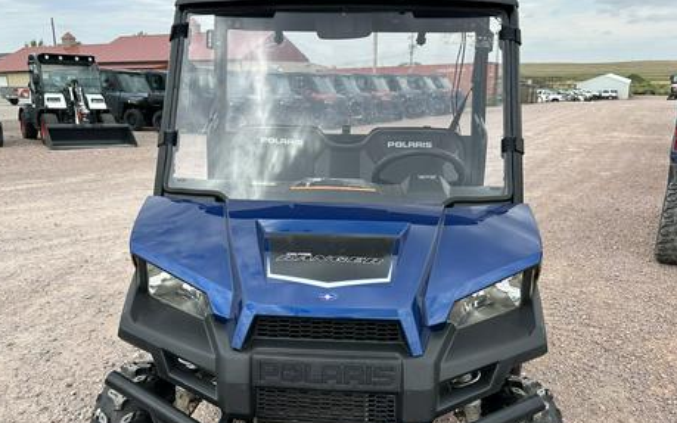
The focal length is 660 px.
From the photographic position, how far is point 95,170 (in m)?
12.5

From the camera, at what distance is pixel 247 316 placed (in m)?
1.98

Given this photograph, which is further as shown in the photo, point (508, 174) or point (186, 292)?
point (508, 174)

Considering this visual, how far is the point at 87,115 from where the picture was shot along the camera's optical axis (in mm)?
18237

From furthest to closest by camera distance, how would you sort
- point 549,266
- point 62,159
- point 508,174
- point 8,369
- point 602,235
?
1. point 62,159
2. point 602,235
3. point 549,266
4. point 8,369
5. point 508,174

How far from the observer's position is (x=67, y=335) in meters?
4.42

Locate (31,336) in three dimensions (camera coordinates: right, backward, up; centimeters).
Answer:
(-210, -440, -86)

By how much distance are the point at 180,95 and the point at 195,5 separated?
369 mm

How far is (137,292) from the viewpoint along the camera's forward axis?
7.51ft

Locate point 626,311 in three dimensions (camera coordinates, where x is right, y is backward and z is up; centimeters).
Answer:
(222, -513, -78)

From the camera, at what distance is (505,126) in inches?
108

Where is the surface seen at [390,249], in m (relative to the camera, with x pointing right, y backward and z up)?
(0.17, -2.19, -0.13)

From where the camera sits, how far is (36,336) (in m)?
4.40

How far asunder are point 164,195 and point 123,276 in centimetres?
329

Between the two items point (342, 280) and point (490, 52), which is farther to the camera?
point (490, 52)

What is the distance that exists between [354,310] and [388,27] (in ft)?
4.46

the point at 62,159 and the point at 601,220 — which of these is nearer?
the point at 601,220

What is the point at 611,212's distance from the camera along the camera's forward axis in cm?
881

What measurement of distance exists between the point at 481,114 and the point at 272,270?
4.26 feet

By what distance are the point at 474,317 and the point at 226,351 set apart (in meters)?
0.81

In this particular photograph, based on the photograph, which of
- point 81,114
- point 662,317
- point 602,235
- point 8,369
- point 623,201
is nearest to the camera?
point 8,369

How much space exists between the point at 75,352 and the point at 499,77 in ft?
10.2

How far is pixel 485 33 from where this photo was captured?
9.07 feet
